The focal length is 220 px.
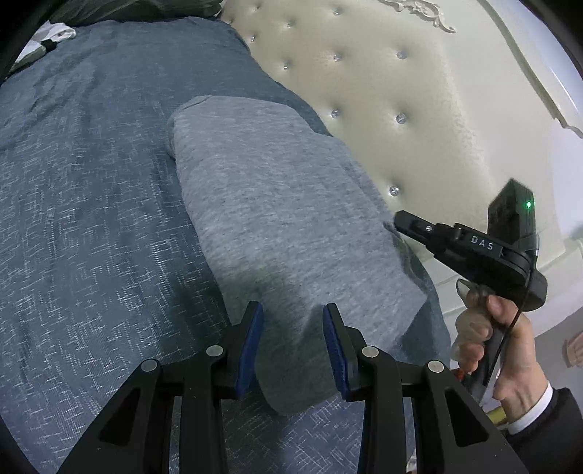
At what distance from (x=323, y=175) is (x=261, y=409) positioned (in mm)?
211

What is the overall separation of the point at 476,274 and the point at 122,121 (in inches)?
17.23

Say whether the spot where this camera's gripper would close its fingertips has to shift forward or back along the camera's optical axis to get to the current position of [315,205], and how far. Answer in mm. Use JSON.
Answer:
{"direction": "forward", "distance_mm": 50}

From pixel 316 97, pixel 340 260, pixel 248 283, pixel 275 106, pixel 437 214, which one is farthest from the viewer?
pixel 316 97

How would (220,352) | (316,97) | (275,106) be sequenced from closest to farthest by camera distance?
(220,352), (275,106), (316,97)

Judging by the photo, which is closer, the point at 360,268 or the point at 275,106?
the point at 360,268

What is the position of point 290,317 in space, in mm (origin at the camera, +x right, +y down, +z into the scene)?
(-3, 38, 124)

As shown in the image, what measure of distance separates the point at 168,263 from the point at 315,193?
133 mm

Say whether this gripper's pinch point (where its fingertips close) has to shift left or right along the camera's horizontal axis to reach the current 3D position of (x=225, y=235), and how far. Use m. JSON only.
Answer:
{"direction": "left", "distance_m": 0.044}

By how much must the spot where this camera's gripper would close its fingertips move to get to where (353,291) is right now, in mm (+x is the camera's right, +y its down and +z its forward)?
(41, -6, 21)

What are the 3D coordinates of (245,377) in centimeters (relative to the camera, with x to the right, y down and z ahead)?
(-1.8, 4.5, 6.9)

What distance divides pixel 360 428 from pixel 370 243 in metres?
0.186

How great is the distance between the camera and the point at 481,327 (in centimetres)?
16.3

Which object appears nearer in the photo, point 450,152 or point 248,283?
point 248,283

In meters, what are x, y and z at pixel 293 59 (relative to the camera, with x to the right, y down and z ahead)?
(-0.006, -0.451, 0.388)

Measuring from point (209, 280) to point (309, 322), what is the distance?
0.279 feet

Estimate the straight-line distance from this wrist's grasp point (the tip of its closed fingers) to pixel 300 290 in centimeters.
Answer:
1.1

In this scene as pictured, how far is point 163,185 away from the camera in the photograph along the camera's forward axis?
0.569 feet

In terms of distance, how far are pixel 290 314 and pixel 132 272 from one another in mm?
118

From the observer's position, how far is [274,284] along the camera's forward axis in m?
0.128

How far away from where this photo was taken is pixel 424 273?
1.154 feet

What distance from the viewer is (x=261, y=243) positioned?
138 millimetres

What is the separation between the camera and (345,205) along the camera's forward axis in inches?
7.92

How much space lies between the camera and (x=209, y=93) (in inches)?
10.86

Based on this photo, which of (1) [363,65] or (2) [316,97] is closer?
(1) [363,65]

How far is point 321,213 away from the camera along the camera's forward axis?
0.179m

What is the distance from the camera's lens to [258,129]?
19.4 cm
